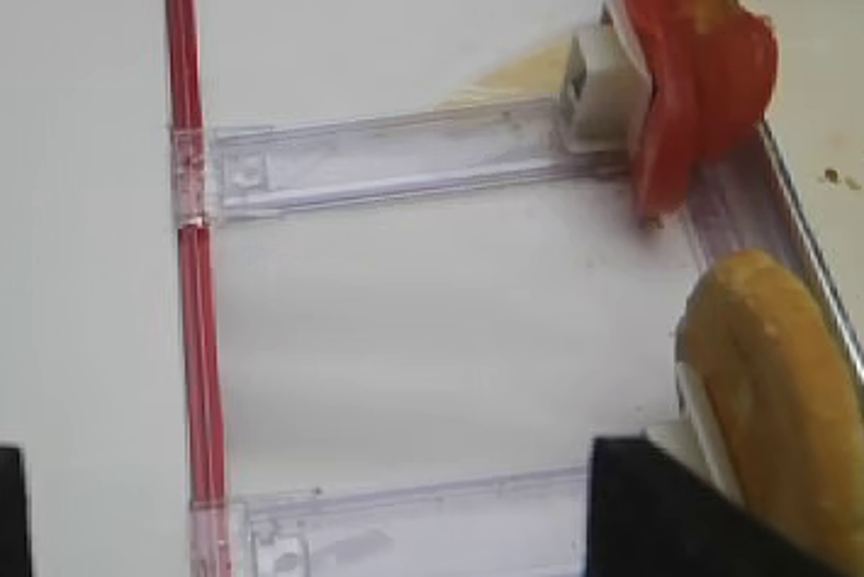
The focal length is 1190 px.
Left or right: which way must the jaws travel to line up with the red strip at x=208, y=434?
left
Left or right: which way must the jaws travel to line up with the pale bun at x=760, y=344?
right
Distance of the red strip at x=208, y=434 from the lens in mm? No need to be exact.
356
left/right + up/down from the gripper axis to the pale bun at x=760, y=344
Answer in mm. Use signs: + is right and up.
(102, -45)
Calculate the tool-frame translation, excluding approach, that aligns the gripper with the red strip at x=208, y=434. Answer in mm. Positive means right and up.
(-26, -111)
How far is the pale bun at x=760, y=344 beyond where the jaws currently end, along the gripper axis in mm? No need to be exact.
135
